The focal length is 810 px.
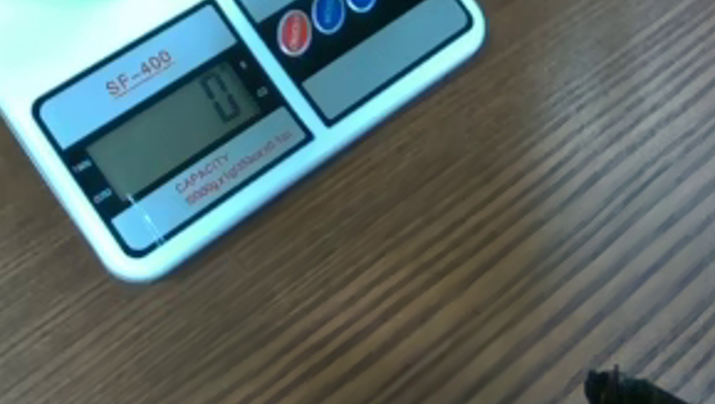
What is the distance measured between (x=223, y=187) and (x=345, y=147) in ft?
0.139

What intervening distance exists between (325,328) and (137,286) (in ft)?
0.193

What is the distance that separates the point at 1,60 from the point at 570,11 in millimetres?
206

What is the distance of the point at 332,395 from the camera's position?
0.810 feet

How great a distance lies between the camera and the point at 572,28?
1.012ft

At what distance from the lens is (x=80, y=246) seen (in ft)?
0.778

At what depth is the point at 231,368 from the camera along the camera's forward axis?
240 mm

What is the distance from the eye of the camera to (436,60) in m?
0.269

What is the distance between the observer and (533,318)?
0.271 meters

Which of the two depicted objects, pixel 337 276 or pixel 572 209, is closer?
pixel 337 276

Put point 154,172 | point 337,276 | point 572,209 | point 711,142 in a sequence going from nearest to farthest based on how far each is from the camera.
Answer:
1. point 154,172
2. point 337,276
3. point 572,209
4. point 711,142

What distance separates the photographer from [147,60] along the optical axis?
0.235 metres

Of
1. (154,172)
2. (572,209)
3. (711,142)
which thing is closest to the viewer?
(154,172)

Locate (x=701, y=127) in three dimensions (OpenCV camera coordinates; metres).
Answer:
(0.122, -0.028, 0.310)

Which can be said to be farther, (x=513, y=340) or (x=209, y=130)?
(x=513, y=340)

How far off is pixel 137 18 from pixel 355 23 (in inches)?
2.79

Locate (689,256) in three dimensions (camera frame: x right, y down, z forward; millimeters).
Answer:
(110, 17, 294)

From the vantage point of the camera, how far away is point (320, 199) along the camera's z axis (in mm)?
263

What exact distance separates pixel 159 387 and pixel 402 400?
73mm

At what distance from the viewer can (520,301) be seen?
0.272 m

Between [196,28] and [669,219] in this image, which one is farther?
[669,219]

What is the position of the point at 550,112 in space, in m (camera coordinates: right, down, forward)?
(0.066, -0.032, 0.295)

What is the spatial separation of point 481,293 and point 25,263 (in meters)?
0.143
